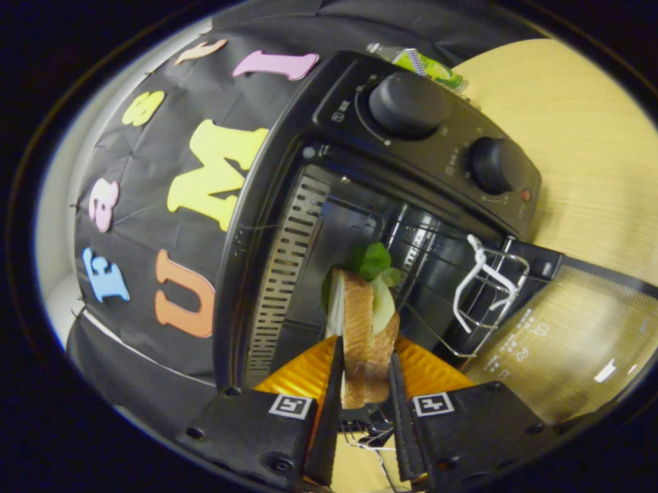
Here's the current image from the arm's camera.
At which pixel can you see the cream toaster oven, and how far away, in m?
Not in frame.

If I'm looking through this camera, how far away is the point at (310, 364)? (Unit: m)
0.100 m.

Need to know the nearer one: the point at (212, 289) or the black toaster oven at (400, 157).
The black toaster oven at (400, 157).

